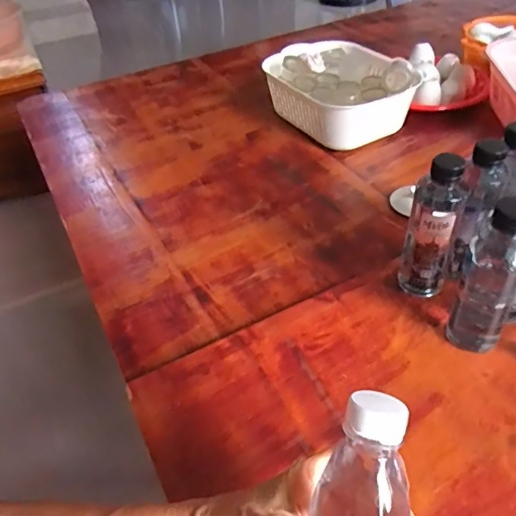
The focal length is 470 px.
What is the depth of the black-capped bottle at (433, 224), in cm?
53.0
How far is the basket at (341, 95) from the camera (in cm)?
92.0
